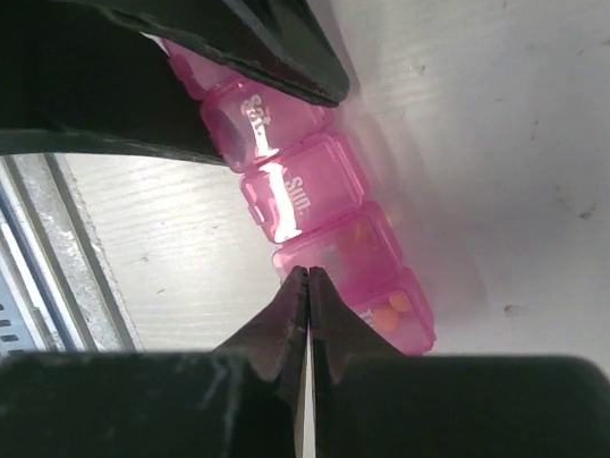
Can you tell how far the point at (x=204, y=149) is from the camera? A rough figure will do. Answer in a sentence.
The point at (x=204, y=149) appears at a camera distance of 0.15 meters.
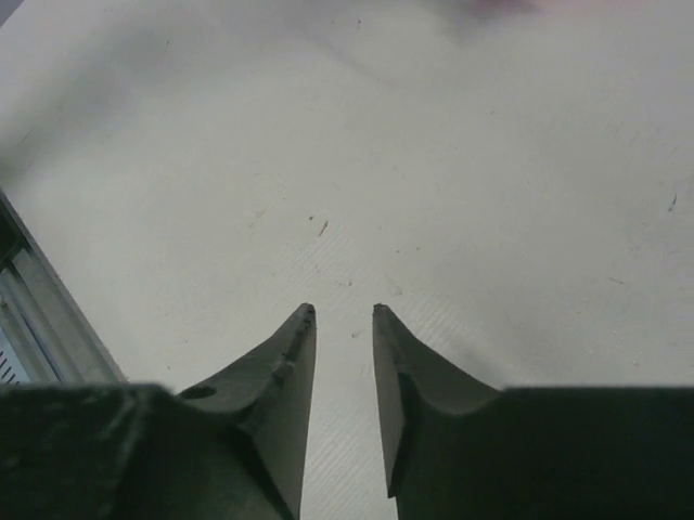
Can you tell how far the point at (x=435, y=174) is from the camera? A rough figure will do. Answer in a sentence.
The point at (x=435, y=174) appears at a camera distance of 0.36 meters.
